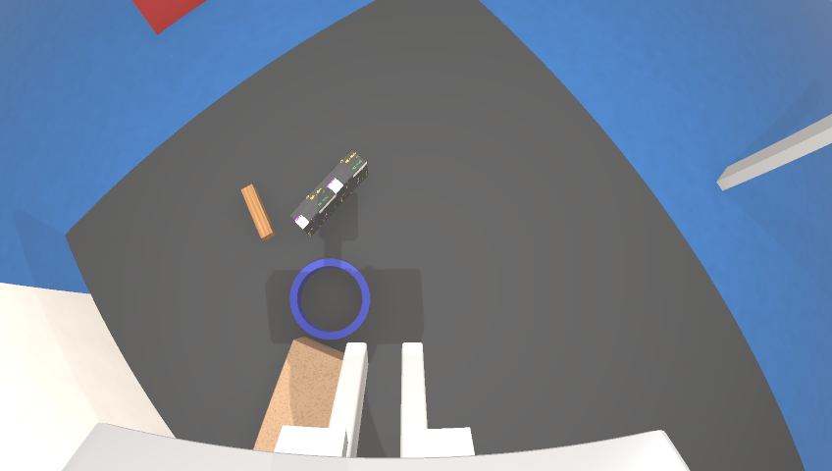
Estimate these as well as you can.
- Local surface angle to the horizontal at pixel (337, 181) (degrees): 1
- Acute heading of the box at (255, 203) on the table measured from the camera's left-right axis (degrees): 62
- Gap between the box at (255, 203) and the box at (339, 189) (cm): 3.0
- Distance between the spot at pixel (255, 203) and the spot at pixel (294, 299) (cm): 12.9
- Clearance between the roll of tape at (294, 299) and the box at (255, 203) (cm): 6.0
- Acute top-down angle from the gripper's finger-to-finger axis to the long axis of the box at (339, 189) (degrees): 48
